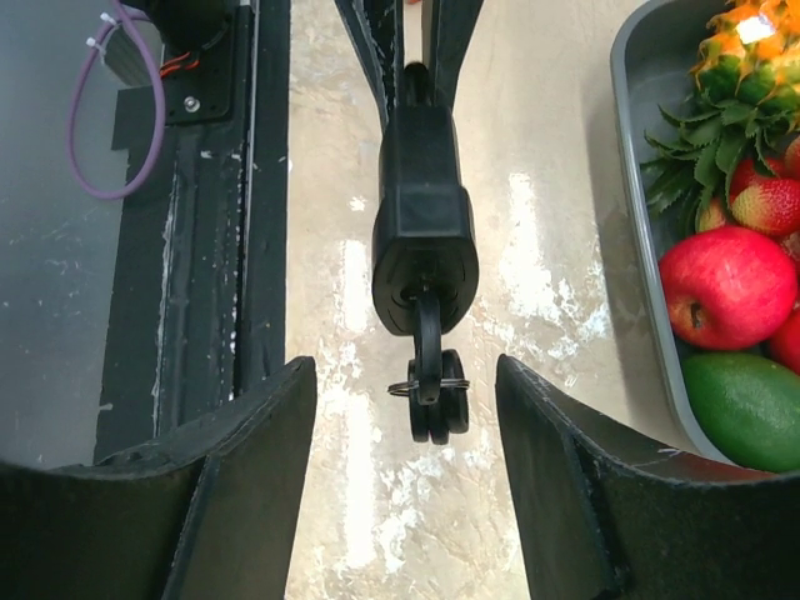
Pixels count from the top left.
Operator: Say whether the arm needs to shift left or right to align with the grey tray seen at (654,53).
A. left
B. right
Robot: B. right
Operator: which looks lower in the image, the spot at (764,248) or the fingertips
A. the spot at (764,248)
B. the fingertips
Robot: B. the fingertips
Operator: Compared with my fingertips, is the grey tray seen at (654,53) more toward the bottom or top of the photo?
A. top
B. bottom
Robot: A. top
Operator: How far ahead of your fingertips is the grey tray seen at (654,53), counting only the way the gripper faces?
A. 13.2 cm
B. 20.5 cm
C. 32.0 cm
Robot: C. 32.0 cm
